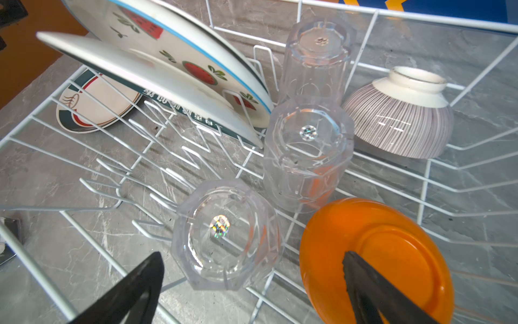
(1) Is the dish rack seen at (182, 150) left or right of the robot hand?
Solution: left
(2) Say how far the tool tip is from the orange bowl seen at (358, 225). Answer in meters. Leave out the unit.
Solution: 0.098
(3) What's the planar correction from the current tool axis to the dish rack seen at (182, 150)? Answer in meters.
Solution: 0.107 left / 0.032 down
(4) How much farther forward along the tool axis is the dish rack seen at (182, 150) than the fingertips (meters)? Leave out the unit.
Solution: 0.199
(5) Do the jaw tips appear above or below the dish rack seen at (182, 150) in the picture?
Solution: below
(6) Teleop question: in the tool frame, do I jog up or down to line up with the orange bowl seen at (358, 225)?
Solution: down
